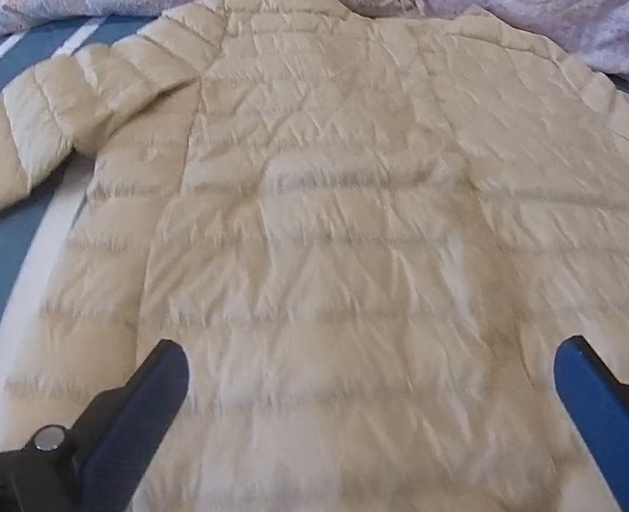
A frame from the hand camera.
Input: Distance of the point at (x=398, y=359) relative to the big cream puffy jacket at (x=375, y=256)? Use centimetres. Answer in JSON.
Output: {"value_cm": 6.4}
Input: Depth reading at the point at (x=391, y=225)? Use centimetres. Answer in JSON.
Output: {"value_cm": 26.4}
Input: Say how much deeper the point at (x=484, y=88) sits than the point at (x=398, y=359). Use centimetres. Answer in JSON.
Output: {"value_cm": 18.7}
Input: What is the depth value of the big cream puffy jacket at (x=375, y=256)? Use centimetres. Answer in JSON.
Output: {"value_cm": 25.0}
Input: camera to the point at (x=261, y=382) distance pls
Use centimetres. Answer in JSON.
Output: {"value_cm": 20.5}
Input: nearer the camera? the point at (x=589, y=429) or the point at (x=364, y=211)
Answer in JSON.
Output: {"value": "point at (x=589, y=429)"}
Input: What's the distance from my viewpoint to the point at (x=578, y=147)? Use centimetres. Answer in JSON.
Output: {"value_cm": 34.8}
